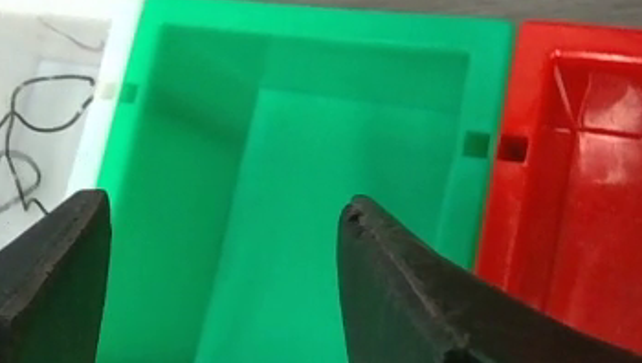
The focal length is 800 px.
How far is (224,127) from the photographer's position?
0.301 metres

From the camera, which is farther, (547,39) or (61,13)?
(61,13)

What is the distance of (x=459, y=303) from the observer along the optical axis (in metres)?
0.094

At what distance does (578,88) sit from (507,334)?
0.518 feet

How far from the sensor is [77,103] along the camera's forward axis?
0.355 meters

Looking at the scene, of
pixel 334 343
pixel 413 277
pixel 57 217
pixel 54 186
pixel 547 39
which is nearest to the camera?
pixel 413 277

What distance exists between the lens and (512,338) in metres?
0.084

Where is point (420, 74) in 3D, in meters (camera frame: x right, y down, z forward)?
(0.030, -0.034, 0.250)

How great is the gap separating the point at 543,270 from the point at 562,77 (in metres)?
0.068

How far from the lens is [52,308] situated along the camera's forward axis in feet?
0.325

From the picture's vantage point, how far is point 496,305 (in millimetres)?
96

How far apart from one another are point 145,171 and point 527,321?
187 millimetres

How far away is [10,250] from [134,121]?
0.479ft

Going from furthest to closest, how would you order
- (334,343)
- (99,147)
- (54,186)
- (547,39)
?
(54,186), (334,343), (99,147), (547,39)

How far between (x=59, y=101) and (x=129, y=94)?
122 mm

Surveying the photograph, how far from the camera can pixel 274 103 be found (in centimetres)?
31.9

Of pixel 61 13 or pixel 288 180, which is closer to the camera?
pixel 61 13

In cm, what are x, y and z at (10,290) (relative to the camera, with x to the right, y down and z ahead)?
(-3.7, 1.3, 9.3)

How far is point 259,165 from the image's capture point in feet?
1.040

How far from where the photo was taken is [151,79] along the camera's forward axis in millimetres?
252

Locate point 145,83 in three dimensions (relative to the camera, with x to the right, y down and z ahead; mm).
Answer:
(-57, -32, 251)

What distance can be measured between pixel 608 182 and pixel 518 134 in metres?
0.078
